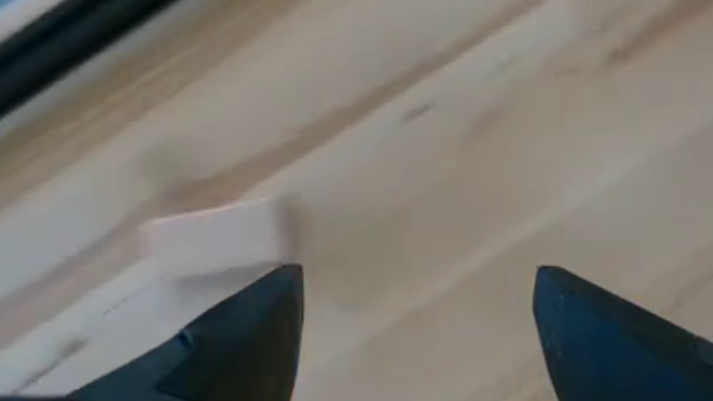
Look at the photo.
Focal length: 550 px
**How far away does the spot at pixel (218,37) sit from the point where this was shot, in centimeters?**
26.4 centimeters

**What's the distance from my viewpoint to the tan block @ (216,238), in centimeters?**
24.8 centimeters

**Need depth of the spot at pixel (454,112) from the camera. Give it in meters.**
0.256 meters

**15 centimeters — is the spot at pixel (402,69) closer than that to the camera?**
No

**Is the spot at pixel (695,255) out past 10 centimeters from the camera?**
Yes

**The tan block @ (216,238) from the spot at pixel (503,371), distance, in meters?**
0.146 meters

